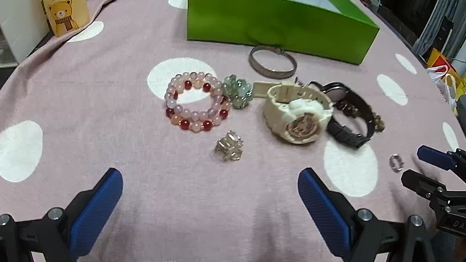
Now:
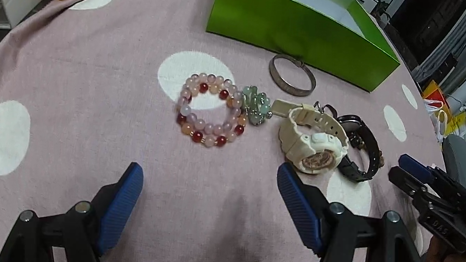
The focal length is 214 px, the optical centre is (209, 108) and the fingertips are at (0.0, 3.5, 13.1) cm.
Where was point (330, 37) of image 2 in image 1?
[306, 21]
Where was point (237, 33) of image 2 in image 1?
[216, 36]
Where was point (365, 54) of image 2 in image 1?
[344, 28]
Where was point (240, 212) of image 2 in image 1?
[232, 185]
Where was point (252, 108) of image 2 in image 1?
[233, 93]
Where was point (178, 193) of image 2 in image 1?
[171, 174]
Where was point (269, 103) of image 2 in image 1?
[249, 86]
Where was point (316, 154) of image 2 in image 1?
[299, 121]
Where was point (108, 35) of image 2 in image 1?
[103, 57]
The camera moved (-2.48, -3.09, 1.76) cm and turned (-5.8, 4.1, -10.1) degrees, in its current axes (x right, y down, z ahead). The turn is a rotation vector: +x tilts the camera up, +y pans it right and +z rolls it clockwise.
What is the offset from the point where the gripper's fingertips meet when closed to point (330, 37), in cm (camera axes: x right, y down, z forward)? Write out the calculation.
Same point in image 1: (306, 21)
Lens distortion: too large to triangulate
Estimated depth ≈ 21.0 cm
Right of the camera ≈ 14.1 cm
Down from the camera ≈ -8.2 cm
Offset = (right, down, depth) - fingertips = (14.1, -8.2, 21.0) - (0.0, 3.5, 13.1) = (14.1, -11.7, 7.9) cm
Is that point where the fingertips would close? no
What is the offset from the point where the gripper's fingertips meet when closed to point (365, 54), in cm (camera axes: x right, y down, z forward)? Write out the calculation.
Same point in image 1: (344, 28)
Lens distortion: too large to triangulate
Estimated depth ≈ 21.5 cm
Right of the camera ≈ 20.1 cm
Down from the camera ≈ -6.9 cm
Offset = (right, down, depth) - fingertips = (20.1, -6.9, 21.5) - (0.0, 3.5, 13.1) = (20.1, -10.4, 8.4) cm
Is that point where the fingertips would close? no
